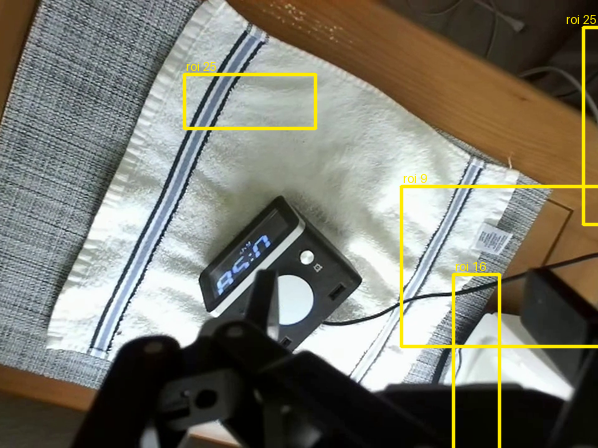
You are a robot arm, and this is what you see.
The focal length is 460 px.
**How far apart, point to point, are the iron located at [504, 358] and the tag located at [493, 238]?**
108 mm

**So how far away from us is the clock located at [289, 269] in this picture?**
333 mm

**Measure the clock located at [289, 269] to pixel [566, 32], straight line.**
1076 mm

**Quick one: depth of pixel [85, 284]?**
376 mm

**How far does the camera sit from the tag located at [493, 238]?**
422 mm

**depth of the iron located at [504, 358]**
385 mm

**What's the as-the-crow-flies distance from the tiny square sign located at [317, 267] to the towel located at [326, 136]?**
113 mm

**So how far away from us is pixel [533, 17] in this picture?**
1040 mm

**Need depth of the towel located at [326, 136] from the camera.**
378 mm

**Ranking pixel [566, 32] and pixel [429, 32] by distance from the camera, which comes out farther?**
pixel [566, 32]

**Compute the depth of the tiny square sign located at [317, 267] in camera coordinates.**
336 mm

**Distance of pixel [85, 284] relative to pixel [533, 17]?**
1109 mm

